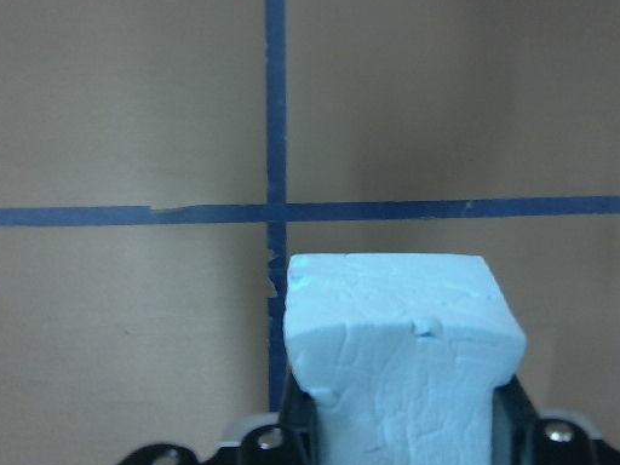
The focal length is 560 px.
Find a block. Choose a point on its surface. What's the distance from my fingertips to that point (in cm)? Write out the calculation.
Where the fingertips would meet: at (396, 384), depth ≈ 16.0 cm
Block: at (402, 340), depth ≈ 13.0 cm
Ahead = object depth - fingertip depth = 13.0 - 16.0 = -3.0 cm
Right of the fingertips ≈ -0.1 cm
Down from the fingertips ≈ -2.1 cm
Straight-line distance = sqrt(ahead^2 + right^2 + down^2) = sqrt((-3.0)^2 + (-0.1)^2 + (-2.1)^2) = 3.7 cm
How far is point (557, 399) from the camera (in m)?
0.321
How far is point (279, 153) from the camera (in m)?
0.285
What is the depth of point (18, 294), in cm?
28.9
